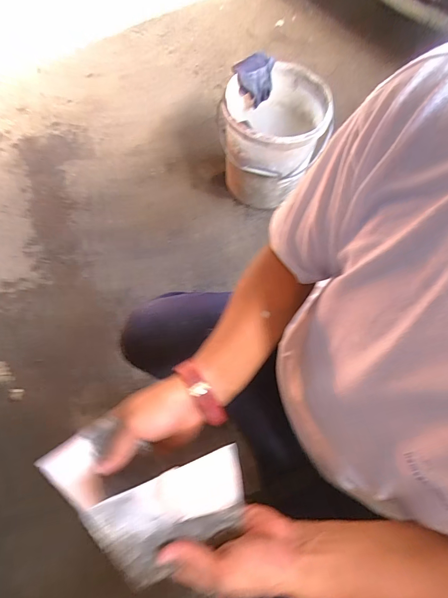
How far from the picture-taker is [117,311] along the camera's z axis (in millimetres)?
969

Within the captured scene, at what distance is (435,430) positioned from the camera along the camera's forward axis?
0.258m

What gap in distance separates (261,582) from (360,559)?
0.101m

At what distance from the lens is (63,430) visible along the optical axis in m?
0.856

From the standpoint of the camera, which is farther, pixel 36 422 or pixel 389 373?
pixel 36 422

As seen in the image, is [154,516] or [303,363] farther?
[303,363]

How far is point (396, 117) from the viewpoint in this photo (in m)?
0.239

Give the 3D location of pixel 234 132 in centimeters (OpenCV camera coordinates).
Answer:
(2.7, -44.3, 88.6)

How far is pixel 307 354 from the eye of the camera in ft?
1.429

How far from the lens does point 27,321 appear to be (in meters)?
0.950

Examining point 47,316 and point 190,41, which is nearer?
point 47,316

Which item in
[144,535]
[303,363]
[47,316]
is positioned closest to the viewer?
[144,535]

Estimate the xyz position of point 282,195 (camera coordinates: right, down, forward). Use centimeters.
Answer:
(18.7, -33.1, 106.8)

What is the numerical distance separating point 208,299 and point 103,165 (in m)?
0.802

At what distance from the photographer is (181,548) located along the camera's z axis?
32.7 centimetres

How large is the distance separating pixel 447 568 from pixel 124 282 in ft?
3.010

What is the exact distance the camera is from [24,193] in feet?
3.642

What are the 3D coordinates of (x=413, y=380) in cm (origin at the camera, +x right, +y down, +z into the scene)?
(14.8, 6.3, 26.1)

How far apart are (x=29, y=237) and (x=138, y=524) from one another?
979mm

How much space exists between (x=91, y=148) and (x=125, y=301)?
24.68 inches

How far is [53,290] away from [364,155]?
3.125 ft

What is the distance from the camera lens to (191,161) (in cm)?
119.0

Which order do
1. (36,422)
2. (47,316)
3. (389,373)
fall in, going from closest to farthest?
(389,373), (36,422), (47,316)
